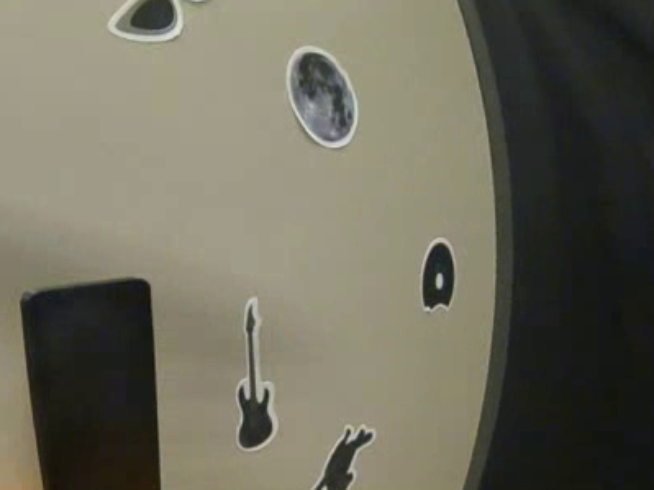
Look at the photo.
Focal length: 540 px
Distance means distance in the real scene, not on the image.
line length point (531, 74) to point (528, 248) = 45 centimetres
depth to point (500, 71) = 111 centimetres
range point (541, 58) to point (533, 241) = 49 centimetres
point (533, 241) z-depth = 110 centimetres
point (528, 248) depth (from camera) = 110 centimetres
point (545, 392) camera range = 110 centimetres
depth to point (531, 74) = 115 centimetres
